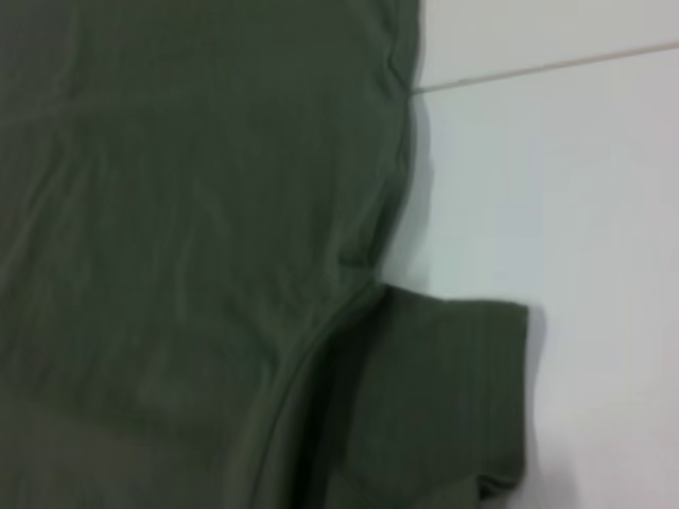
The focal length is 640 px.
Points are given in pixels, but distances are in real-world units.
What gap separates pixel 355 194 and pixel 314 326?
0.076 metres

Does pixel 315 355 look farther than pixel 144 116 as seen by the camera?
No

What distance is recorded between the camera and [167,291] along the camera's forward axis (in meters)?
0.342

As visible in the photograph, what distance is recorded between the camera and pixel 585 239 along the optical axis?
0.904ft

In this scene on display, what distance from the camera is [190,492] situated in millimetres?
280

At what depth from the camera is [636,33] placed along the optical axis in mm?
320

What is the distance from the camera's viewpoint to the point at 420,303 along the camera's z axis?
284 mm

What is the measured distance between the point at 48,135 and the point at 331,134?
222 mm

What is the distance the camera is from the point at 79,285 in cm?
36.7

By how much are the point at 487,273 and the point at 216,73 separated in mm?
238

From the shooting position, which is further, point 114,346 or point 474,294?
point 114,346

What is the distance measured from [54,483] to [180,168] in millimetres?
184

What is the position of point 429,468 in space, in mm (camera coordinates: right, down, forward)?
(32, 82, 250)

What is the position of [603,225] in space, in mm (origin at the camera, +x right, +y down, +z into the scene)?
(110, -13, 276)

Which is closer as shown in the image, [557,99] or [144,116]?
[557,99]

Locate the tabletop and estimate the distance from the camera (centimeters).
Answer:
(552, 65), 33.0 centimeters

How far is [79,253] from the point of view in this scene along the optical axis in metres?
0.381

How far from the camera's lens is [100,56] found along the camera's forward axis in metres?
0.482
